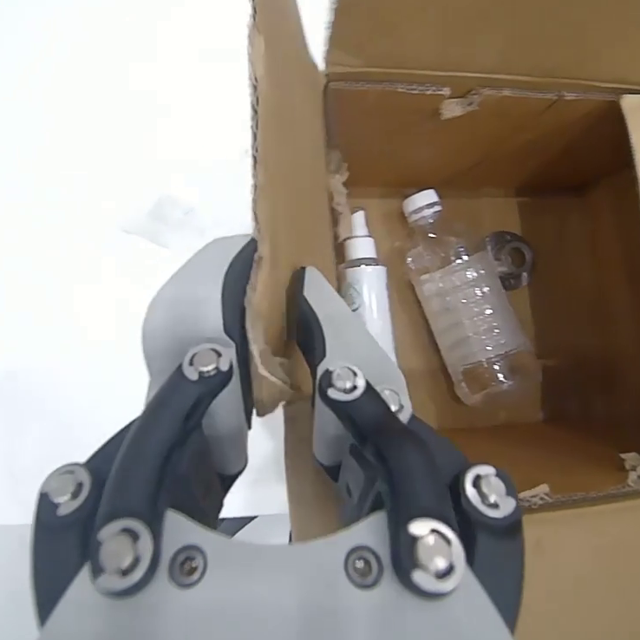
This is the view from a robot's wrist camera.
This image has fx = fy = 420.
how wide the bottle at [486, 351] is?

Approx. 0.06 m

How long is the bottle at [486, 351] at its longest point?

Approx. 0.22 m

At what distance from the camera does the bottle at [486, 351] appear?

Approx. 0.32 m

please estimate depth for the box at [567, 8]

Approx. 0.20 m

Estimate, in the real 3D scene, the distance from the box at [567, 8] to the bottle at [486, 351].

Approx. 0.23 m

